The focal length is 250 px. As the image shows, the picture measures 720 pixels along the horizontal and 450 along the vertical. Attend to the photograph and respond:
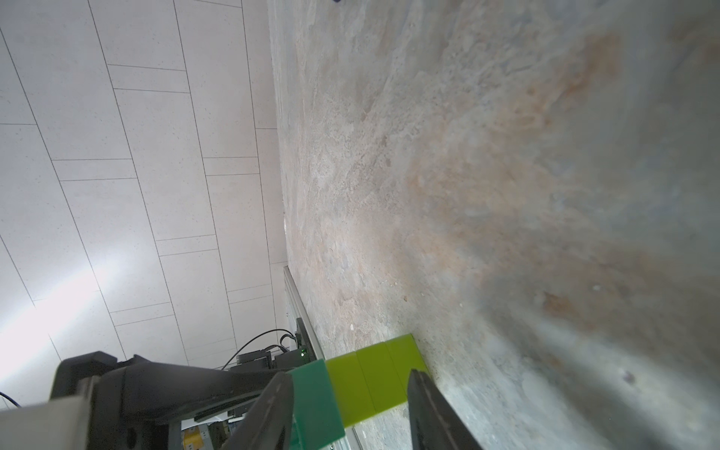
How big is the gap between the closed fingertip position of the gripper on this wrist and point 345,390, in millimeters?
51

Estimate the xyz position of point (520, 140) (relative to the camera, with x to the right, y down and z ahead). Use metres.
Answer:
(0.057, -0.030, 0.083)

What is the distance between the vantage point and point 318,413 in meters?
0.127

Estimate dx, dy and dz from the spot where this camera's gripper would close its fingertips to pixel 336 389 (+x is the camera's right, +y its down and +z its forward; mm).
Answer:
(-7, 26, 42)

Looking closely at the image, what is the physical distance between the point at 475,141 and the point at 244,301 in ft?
2.572

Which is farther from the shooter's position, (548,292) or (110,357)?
(110,357)

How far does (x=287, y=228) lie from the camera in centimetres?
61.3

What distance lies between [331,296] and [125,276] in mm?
604

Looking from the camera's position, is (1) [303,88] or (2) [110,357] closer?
(2) [110,357]

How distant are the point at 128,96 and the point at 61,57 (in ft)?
0.332

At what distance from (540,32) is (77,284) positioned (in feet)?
2.885

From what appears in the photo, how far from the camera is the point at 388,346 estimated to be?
155 mm

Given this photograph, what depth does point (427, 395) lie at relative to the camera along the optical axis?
79mm

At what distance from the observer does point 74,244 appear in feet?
1.846

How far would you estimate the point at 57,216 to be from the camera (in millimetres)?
536

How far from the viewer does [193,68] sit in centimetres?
53.5

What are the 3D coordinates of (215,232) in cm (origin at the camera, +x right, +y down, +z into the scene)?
(-35.0, -1.3, 66.2)

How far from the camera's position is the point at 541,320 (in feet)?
0.279

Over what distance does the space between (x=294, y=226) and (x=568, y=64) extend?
49.2 cm

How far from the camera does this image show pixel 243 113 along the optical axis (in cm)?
59.5

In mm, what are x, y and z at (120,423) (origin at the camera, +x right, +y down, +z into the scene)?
(-110, 83, 121)

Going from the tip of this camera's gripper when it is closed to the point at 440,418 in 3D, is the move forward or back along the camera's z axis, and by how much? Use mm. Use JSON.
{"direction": "back", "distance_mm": 26}

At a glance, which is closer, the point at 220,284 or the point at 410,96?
the point at 410,96

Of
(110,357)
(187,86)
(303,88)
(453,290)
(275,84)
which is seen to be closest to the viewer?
(453,290)

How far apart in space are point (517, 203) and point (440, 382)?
0.103m

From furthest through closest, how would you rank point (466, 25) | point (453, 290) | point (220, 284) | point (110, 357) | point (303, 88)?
point (220, 284) > point (303, 88) > point (110, 357) > point (453, 290) > point (466, 25)

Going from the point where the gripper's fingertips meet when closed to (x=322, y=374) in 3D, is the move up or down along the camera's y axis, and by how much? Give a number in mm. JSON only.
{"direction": "down", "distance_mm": 18}
